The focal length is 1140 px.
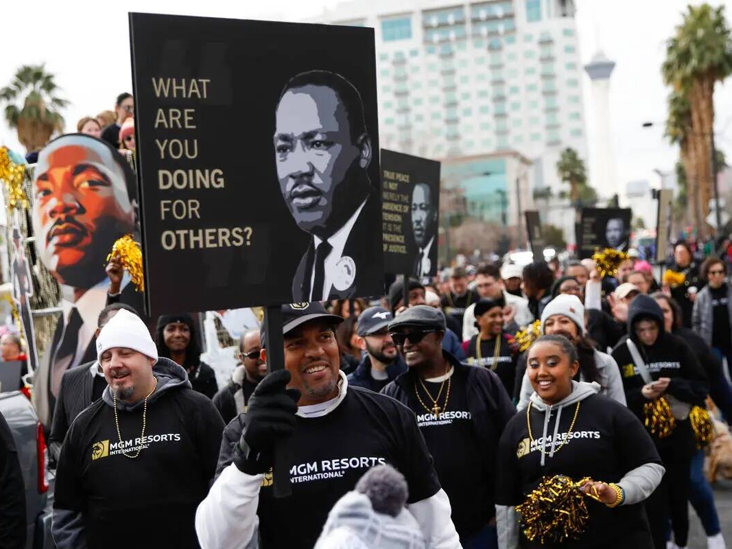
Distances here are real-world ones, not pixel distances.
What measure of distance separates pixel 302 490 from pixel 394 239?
6.33 metres

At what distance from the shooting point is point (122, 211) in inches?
368

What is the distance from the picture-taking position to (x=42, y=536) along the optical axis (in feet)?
20.9

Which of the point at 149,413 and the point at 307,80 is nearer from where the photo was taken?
the point at 307,80

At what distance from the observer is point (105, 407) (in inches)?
201

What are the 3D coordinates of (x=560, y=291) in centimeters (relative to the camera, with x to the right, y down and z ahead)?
(170, 15, 991)

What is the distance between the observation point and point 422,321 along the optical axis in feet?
19.1

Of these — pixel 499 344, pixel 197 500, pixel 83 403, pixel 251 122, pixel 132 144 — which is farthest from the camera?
pixel 132 144

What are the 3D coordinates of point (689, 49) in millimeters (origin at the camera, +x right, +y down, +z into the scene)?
(13740, -9563, 48157)

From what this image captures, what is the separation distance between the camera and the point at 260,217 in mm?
3498

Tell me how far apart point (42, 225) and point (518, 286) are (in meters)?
5.79

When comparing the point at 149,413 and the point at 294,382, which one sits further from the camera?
the point at 149,413

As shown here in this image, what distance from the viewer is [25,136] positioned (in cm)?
3915

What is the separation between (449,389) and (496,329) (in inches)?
101

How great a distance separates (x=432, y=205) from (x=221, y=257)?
23.7ft

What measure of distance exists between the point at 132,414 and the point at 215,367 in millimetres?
5255

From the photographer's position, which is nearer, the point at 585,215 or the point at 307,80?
the point at 307,80

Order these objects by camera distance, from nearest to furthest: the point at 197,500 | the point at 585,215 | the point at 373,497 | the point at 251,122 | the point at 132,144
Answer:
the point at 373,497
the point at 251,122
the point at 197,500
the point at 132,144
the point at 585,215

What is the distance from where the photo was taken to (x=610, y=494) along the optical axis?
17.1 ft

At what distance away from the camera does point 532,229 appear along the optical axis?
53.4 ft

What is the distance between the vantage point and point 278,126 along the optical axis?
3.55 m

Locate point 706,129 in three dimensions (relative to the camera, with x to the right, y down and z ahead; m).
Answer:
(14.27, -6.07, 47.50)

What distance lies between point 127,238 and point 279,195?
4.91m
